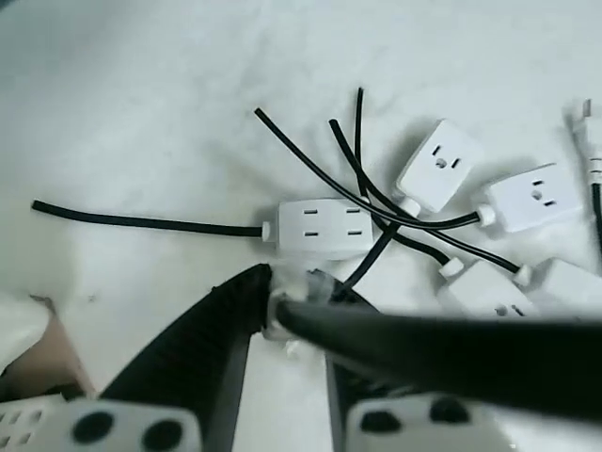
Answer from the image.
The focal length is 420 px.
Depth of the point at (x=16, y=113) from the viewer?
25.2cm
How far does the camera sit from the point at (x=205, y=191)?
23.7cm
Check: the point at (x=140, y=145) nearer than 50cm to camera? Write 1 for yes and 0 for no.
1
Estimate the camera's range to the point at (x=457, y=193).
23.8cm
Checking: how far is the point at (x=224, y=412) from my camera right now?
8.7cm
What distance is the point at (x=189, y=167) from the camera at?
24.2cm
What's the straight distance from the point at (x=189, y=167) over to the point at (x=224, y=412)?
17.8cm
